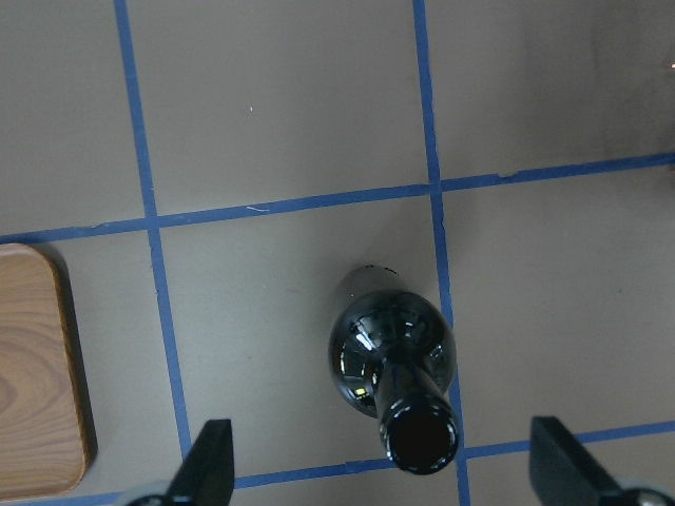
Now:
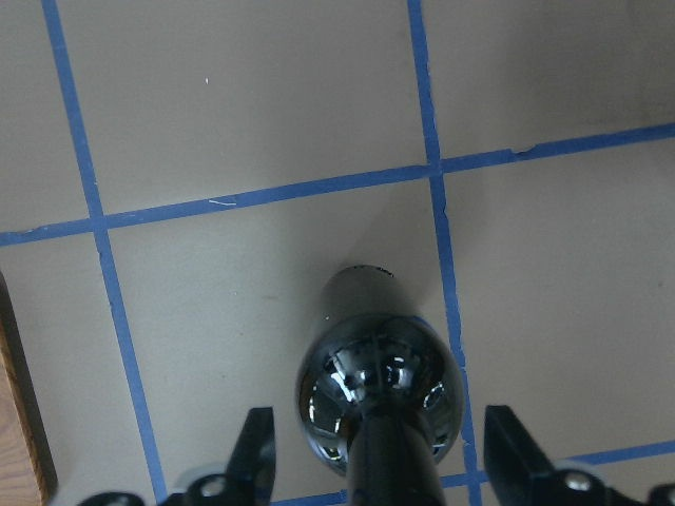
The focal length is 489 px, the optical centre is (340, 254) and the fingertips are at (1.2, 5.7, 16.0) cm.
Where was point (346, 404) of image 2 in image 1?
[367, 353]
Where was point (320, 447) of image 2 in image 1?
[349, 391]
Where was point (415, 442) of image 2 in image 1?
[423, 377]
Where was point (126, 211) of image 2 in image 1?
[176, 213]
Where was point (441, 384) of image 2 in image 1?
[440, 346]
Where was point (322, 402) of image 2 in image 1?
[349, 356]
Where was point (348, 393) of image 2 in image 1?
[369, 345]
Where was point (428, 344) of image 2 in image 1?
[432, 314]
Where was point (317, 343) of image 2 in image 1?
[343, 316]
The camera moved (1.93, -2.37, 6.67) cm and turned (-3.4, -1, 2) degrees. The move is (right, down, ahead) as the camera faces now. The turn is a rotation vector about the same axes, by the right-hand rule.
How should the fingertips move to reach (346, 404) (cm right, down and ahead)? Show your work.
Same point in image 1: (367, 353)
Lens distortion: small
With the camera's turn undone = (367, 353) rotated by (3.4, 1, -2) degrees = (378, 322)
Shift in y = 322 - 404 = -82 px
Pixels from centre = 322 - 254 = 68 px
Depth = (focal length * move down - pixels from centre * move ahead) / shift = (489 * (-2.37) - 68 * 6.67) / (-82) = (-1158.93 - 453.56) / (-82) = -1612.49 / (-82) = 19.7 cm
Right of the camera = (x - centre x) * depth / focal length = (346 - 340) * 19.7 / 489 = 0.2 cm
Down from the camera = (y - centre y) * depth / focal length = (404 - 254) * 19.7 / 489 = 6.0 cm
From the fingertips = (right, down, depth) - fingertips = (0.2, 6.0, 19.7) - (1.2, 5.7, 16.0) = (-1.0, 0.3, 3.7) cm
Would closing now pinch that exact spot? no
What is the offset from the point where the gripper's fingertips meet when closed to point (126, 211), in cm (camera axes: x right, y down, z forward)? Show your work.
Same point in image 1: (176, 213)
Lens distortion: small
With the camera's turn undone = (176, 213) rotated by (3.4, 1, -2) degrees = (183, 190)
Shift in x = 183 - 126 = 57 px
Pixels from centre = 183 - 340 = -157 px
Depth = (focal length * move right - pixels from centre * move ahead) / shift = (489 * 1.93 - (-157) * 6.67) / 57 = (943.77 - (-1047.19)) / 57 = 1990.96 / 57 = 34.9 cm
Right of the camera = (x - centre x) * depth / focal length = (126 - 340) * 34.9 / 489 = -15.3 cm
Down from the camera = (y - centre y) * depth / focal length = (211 - 254) * 34.9 / 489 = -3.1 cm
From the fingertips = (right, down, depth) - fingertips = (-15.3, -3.1, 34.9) - (1.2, 5.7, 16.0) = (-16.5, -8.8, 18.9) cm
Would closing now pinch that exact spot? no
